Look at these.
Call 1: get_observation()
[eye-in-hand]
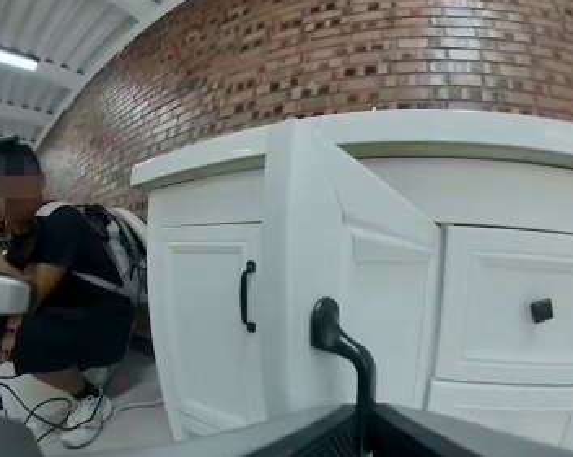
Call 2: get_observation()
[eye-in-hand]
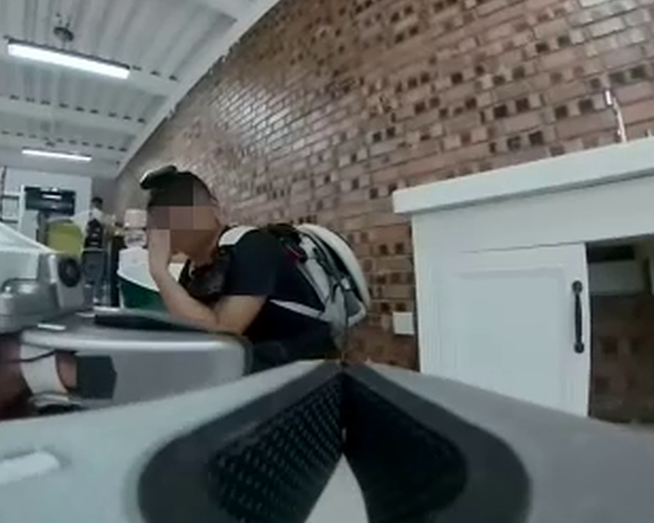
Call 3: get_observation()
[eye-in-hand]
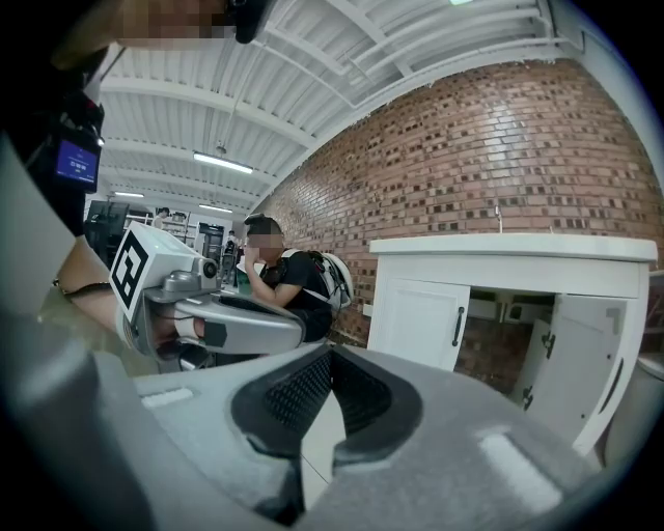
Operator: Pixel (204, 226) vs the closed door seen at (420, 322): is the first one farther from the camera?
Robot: yes
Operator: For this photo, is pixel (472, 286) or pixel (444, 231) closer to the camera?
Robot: pixel (472, 286)
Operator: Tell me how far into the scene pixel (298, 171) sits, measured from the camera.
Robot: ~244.6cm
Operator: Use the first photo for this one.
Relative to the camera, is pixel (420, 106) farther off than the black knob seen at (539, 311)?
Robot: yes
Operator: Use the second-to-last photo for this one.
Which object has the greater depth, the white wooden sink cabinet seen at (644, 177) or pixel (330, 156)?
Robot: pixel (330, 156)
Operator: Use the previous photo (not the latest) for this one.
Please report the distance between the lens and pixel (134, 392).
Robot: ~13.3cm
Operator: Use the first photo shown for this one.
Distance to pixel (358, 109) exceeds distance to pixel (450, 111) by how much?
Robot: ~61.0cm
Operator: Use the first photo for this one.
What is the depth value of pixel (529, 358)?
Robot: ~19.2cm
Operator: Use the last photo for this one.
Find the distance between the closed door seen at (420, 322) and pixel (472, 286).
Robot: ~20.3cm
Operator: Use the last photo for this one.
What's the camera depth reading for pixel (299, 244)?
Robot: ~205.7cm
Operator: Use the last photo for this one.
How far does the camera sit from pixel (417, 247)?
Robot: ~47.2cm
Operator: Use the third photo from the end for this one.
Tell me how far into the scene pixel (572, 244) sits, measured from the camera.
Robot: ~18.3cm
